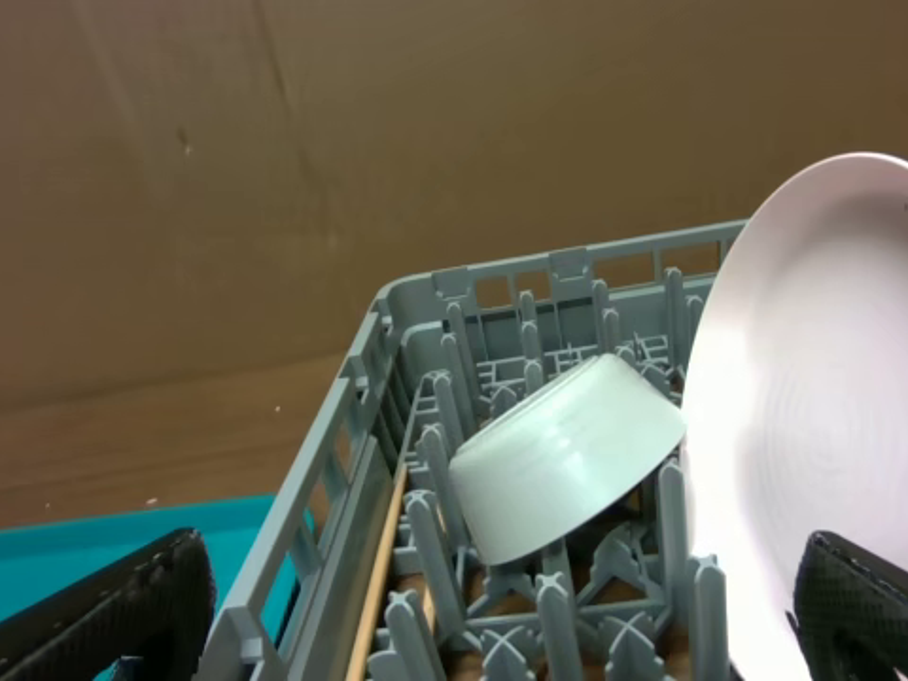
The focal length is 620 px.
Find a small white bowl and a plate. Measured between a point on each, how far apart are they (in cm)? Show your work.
Small white bowl: pixel (558, 456), depth ≈ 23.8 cm
Plate: pixel (874, 388), depth ≈ 21.0 cm
Difference in the image plane ≈ 11.0 cm
Depth difference = 23.8 - 21.0 = 2.8 cm
Straight-line distance = √(difference in the image plane² + depth difference²) = √(11.0² + 2.8²) = 11.4 cm
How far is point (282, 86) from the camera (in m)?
0.526
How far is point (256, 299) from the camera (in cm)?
61.1
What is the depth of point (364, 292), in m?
0.610
